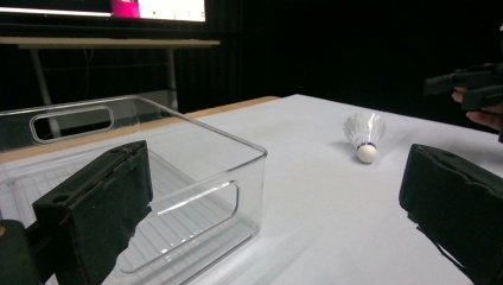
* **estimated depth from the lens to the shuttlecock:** 38.6 centimetres
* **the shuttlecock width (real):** 5.6 centimetres
